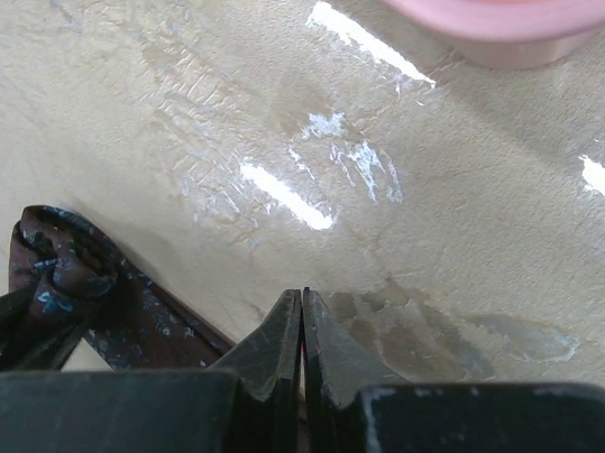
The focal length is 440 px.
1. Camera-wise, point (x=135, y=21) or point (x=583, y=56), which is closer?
Pretty sure it's point (x=583, y=56).
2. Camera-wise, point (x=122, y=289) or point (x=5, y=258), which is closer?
Pretty sure it's point (x=122, y=289).
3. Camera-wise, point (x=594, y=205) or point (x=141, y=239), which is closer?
Pretty sure it's point (x=594, y=205).
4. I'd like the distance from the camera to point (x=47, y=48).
Its depth is about 21.9 cm.
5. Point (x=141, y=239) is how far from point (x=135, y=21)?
Close to 9.6 cm.
